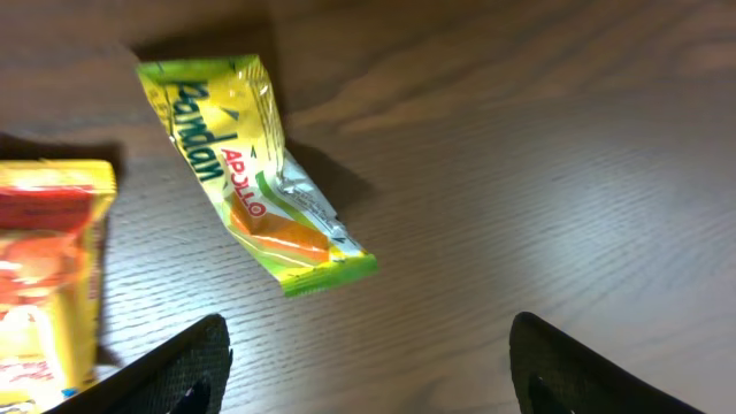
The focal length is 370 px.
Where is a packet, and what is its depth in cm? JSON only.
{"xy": [211, 93], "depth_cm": 13.6}
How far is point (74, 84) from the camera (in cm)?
14.8
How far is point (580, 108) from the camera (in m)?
0.228
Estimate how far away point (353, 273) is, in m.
0.173
